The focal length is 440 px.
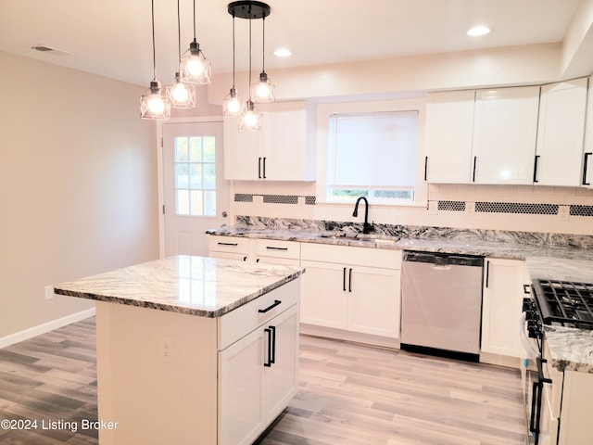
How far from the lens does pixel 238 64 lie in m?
4.21

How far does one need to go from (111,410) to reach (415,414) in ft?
5.90

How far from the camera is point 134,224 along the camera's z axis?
5133mm

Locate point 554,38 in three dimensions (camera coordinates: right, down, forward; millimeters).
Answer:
(1884, -1343, 3236)

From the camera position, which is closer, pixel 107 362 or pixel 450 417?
pixel 107 362

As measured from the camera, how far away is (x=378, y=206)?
440 cm

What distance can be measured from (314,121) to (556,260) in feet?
8.30

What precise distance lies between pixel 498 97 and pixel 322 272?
82.1 inches

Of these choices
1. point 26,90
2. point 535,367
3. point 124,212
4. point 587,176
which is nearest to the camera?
point 535,367

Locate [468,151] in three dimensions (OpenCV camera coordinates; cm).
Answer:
(145, -60, 375)

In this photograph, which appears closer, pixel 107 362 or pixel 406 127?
pixel 107 362

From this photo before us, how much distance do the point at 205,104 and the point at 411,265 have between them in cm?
303

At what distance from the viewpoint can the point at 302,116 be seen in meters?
4.33

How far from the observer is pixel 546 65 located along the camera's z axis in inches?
132

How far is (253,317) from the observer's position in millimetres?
2250

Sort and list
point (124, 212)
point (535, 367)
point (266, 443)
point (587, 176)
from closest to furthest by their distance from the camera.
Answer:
point (535, 367) → point (266, 443) → point (587, 176) → point (124, 212)

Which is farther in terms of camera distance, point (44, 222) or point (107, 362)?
point (44, 222)

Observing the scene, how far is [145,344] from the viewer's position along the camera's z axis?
6.97ft

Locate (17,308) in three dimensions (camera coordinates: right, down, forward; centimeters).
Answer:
(-248, 76, 393)

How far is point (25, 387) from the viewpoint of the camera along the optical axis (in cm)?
310

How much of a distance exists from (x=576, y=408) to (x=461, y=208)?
2815 mm

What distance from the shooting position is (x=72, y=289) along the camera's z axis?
2.14m

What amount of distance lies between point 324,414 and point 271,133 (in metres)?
2.71
